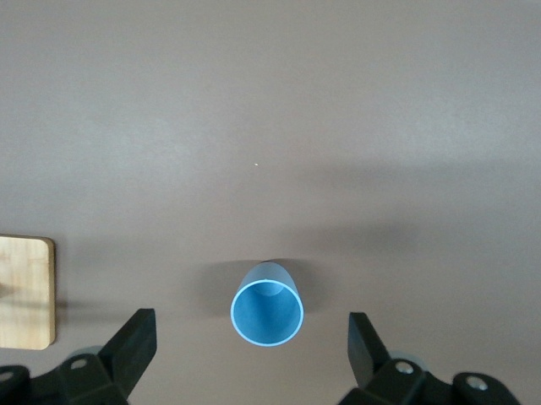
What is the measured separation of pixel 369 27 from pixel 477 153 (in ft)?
0.73

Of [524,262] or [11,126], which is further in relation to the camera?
[524,262]

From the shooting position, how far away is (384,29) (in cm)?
41.9

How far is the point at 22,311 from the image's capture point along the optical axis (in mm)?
449

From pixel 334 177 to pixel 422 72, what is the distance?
0.18 meters

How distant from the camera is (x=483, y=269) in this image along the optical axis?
46.7 cm

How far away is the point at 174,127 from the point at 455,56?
0.38 m

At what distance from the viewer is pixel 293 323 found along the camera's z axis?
37.9 cm

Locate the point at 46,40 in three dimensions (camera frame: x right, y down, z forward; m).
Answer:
(-0.287, -0.210, 0.411)

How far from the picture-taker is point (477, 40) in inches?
16.68

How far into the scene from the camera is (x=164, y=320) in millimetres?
466

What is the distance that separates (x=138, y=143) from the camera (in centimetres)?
43.1

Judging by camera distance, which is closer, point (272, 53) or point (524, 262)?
point (272, 53)

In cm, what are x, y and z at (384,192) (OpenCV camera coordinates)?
(15.2, -1.8, 44.8)

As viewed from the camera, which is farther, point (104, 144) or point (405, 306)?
point (405, 306)

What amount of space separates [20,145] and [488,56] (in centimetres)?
62.7

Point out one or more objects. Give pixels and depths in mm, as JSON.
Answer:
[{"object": "cup", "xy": [266, 315], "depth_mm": 421}]

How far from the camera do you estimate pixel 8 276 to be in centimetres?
44.2
